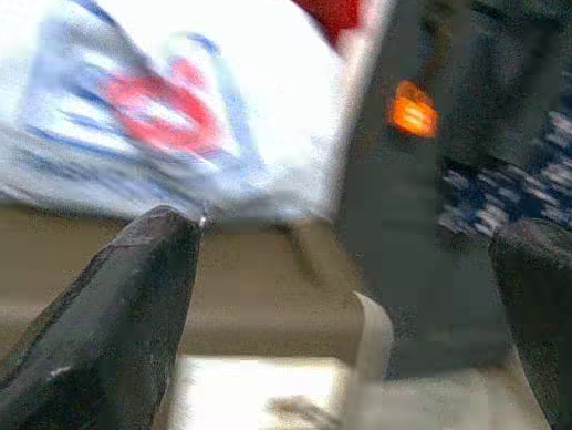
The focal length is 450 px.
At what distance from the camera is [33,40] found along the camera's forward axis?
0.306 meters

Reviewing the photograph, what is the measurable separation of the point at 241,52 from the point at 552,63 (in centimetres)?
65.4

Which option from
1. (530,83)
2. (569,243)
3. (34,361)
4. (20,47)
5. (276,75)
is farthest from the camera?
(530,83)

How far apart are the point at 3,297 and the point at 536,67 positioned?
0.840m

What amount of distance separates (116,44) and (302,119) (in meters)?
0.155

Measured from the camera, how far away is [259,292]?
1.096ft

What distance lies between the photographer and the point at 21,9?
30.5 cm

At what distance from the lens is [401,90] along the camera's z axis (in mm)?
794

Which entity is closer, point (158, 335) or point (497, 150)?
point (158, 335)

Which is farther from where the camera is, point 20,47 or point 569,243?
point 20,47

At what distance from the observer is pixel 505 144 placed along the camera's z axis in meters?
0.770

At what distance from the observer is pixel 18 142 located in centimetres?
31.2

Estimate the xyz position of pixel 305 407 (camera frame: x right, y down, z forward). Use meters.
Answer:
(0.014, 0.132, 0.308)

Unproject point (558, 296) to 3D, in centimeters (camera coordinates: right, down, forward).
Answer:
(4.6, 1.4, 7.3)

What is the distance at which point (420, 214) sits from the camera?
93.9cm

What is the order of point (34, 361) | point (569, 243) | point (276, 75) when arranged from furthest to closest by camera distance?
point (276, 75), point (569, 243), point (34, 361)

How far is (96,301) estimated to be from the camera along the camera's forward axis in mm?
65

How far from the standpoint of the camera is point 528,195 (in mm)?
942

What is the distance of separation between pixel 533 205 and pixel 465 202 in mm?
201

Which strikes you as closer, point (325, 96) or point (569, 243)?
point (569, 243)

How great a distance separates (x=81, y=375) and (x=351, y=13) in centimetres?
44.0

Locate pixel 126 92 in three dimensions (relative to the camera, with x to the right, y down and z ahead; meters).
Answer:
(-0.111, -0.085, 0.318)

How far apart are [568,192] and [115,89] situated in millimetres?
984
